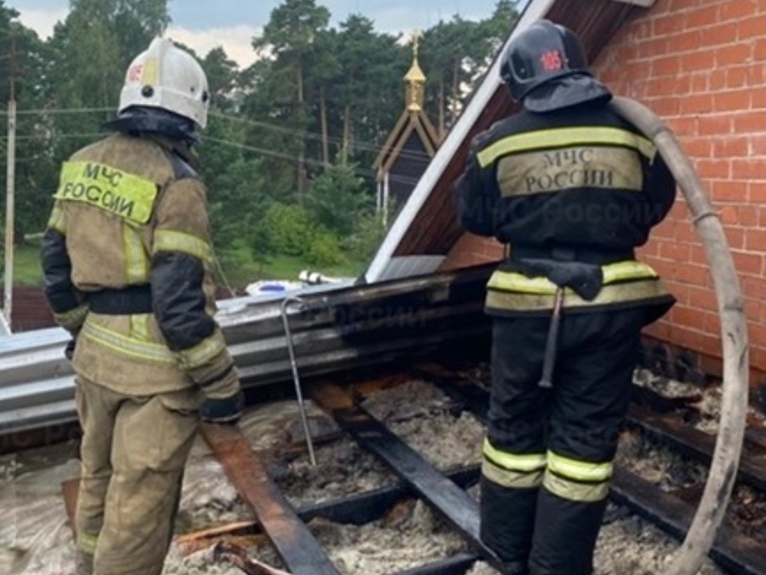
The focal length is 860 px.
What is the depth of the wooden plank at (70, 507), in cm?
384.7
